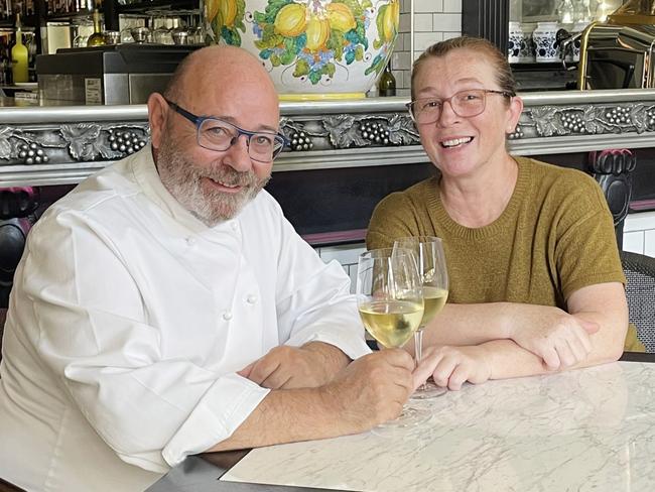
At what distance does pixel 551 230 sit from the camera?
197cm

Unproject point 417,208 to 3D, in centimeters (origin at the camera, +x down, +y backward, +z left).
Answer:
(-8, -208, -18)

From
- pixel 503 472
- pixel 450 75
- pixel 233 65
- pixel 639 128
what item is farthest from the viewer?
pixel 639 128

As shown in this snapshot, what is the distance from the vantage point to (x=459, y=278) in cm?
203

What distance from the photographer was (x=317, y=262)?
1.93 meters

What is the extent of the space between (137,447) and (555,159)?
169 cm

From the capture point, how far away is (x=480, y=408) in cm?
138

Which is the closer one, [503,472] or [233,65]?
[503,472]

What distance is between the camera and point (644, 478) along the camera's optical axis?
1132mm

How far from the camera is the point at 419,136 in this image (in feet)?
7.33

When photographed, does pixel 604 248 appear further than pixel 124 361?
Yes

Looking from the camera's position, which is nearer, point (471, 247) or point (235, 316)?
point (235, 316)

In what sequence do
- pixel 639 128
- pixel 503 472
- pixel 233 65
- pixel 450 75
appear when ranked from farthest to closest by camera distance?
1. pixel 639 128
2. pixel 450 75
3. pixel 233 65
4. pixel 503 472

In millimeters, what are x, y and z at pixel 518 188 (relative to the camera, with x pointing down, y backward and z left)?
(-114, -2023, -375)

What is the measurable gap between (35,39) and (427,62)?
23.0ft

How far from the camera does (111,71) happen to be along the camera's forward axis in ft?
7.37

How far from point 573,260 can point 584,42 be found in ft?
4.44

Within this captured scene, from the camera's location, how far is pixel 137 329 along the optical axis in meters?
1.37

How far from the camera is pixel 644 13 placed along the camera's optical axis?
138 inches

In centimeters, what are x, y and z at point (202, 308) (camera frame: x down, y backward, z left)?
(10, -164, 20)

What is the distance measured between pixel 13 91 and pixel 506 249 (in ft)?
19.7

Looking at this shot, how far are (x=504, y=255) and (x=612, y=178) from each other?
90 cm

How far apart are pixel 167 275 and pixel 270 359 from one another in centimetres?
21
